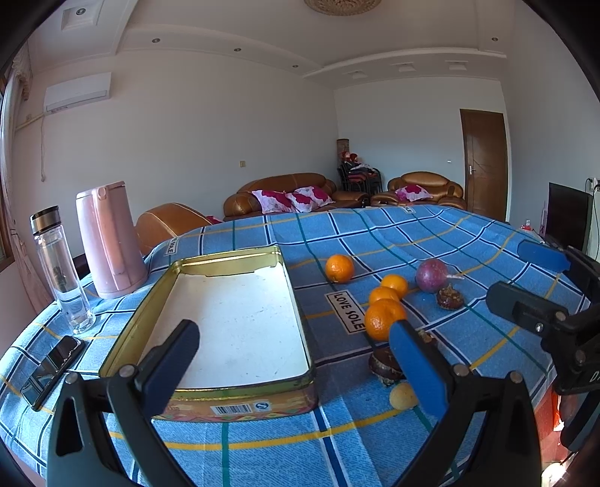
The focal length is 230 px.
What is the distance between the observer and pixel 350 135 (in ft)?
13.618

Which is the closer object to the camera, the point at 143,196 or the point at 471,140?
the point at 143,196

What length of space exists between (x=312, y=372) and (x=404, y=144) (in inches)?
177.72

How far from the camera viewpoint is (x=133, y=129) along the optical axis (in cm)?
170.8

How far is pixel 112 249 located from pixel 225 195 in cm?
265.0

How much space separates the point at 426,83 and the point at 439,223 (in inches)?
172.02

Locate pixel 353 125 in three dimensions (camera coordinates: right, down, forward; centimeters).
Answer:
(123.2, -267.0, 401.6)

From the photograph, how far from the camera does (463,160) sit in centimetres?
295.6

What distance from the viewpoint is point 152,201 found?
2.108 metres

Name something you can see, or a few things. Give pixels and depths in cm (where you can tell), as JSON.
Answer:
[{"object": "phone", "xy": [53, 365]}, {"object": "pink kettle", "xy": [109, 240], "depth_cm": 30.0}, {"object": "purple passion fruit", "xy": [432, 275], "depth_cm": 27.4}, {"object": "gold metal tin", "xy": [240, 390], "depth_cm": 13.3}, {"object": "clear water bottle", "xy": [62, 270]}]

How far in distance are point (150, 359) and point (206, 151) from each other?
2.896 meters

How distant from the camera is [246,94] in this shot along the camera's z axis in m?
2.619

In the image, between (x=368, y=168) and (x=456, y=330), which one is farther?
(x=368, y=168)

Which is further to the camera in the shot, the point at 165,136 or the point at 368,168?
the point at 368,168

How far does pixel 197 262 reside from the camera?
391mm

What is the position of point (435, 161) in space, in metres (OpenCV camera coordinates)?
(2.551, -1.703, 3.297)

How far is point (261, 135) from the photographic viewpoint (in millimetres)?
2991

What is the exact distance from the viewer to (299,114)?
3423 millimetres
